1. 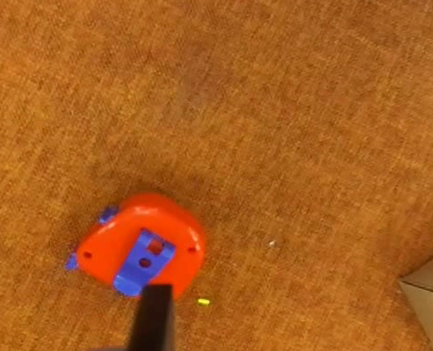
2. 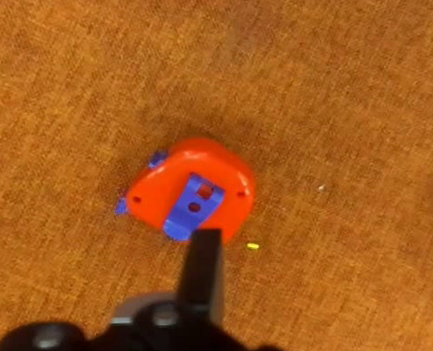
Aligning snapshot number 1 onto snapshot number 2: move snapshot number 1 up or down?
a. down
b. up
b
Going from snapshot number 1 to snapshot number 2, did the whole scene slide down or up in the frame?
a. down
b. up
b
